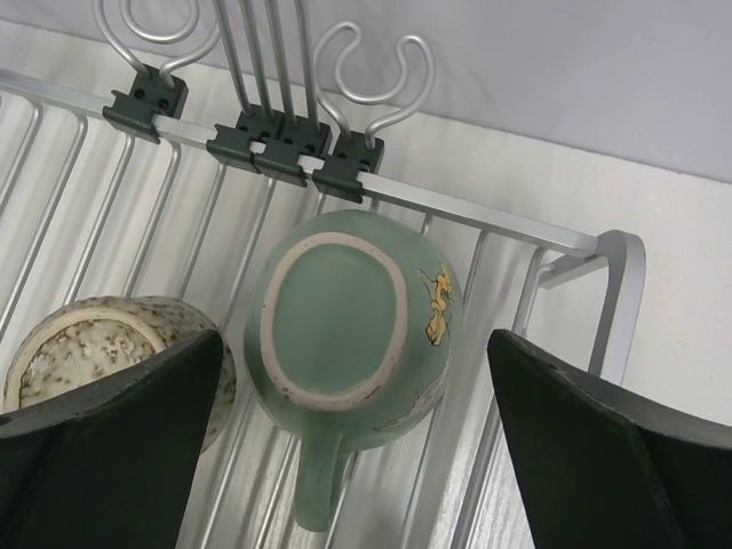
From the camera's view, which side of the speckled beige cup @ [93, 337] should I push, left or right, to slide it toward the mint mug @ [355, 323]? left
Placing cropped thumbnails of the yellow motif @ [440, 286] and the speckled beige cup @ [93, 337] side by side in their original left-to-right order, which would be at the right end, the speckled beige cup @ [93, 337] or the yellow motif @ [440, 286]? the yellow motif
